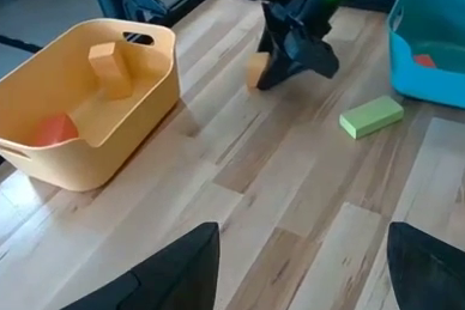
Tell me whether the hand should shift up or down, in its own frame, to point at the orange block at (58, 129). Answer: down
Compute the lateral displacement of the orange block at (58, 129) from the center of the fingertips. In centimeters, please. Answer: left 23.9
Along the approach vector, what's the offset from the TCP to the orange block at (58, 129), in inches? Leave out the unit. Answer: 12.0
